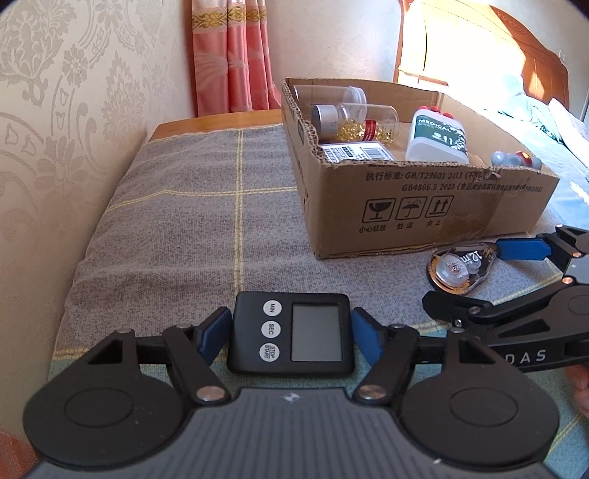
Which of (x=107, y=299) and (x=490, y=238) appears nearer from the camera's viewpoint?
(x=107, y=299)

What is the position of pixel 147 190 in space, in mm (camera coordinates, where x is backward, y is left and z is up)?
(-241, 143, 56)

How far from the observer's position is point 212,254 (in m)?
0.194

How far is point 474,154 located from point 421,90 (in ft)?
0.422

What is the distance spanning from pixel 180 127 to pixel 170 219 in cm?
22.7

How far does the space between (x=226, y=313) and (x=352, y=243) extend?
0.095 metres

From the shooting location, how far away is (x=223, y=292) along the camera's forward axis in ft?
0.569

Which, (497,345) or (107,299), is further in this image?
(107,299)

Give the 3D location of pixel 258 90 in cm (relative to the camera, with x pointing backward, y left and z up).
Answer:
(-90.6, 12.5, 58.7)

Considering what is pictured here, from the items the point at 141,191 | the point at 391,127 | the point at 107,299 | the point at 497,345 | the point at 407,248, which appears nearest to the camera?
the point at 497,345

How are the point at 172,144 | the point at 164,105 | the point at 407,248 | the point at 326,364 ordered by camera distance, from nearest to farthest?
the point at 326,364
the point at 407,248
the point at 172,144
the point at 164,105

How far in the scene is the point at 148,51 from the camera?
0.337 metres

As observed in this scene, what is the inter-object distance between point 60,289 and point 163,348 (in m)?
0.158

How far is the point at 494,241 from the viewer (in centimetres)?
20.9

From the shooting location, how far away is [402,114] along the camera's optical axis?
358 millimetres

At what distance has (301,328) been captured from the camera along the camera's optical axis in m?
0.141

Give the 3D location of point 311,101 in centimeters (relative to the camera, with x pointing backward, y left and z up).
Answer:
(-30.1, -2.5, 17.8)

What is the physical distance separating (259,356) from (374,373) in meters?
0.077

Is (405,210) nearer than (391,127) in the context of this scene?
Yes

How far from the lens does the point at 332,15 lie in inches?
38.30

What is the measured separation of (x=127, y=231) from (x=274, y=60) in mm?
1282

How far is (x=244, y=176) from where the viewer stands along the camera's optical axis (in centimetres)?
26.2

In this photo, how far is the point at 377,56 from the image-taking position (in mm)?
1154
